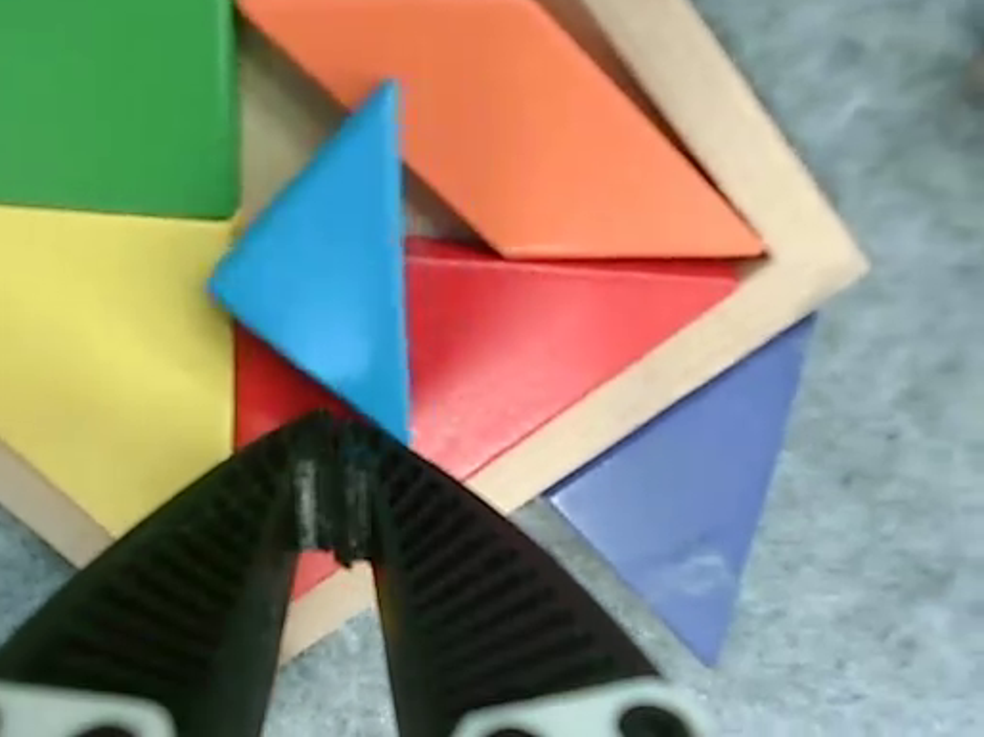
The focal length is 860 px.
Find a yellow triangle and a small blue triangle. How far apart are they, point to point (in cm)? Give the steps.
Yellow triangle: pixel (46, 335), depth: about 12.0 cm
Small blue triangle: pixel (324, 268), depth: about 10.9 cm
Difference across the image: about 4.0 cm
Depth difference = 12.0 - 10.9 = 1.1 cm
Distance = sqrt(difference across the image^2 + depth difference^2) = sqrt(4.0^2 + 1.1^2) = 4.1 cm
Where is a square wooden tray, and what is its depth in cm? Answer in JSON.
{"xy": [659, 106], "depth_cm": 10.9}
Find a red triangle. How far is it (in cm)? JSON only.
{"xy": [563, 326], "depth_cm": 11.8}
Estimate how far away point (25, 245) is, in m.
0.115
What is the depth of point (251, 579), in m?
0.092
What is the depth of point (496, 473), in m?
0.128
